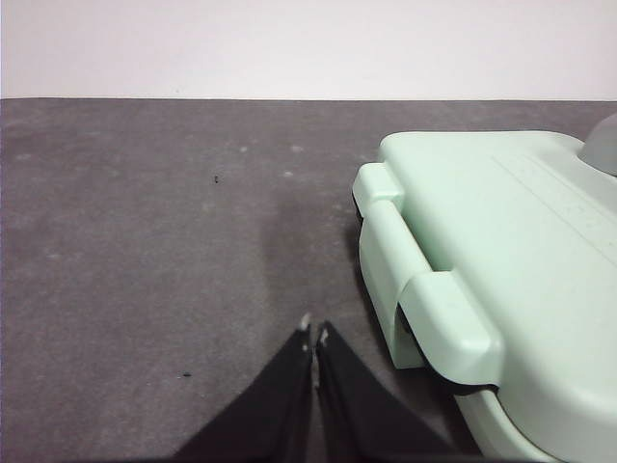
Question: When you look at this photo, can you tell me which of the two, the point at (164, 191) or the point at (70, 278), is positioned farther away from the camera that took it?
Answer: point at (164, 191)

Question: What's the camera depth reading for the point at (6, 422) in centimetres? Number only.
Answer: 21.8

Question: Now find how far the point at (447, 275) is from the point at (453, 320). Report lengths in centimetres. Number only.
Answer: 3.0

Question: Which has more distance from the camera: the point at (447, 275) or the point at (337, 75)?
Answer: point at (337, 75)

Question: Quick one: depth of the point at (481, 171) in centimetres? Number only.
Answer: 28.8

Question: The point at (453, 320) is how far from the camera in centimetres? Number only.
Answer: 18.4

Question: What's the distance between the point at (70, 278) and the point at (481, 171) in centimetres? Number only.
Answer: 29.2

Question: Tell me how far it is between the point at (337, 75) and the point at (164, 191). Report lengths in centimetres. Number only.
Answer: 38.1

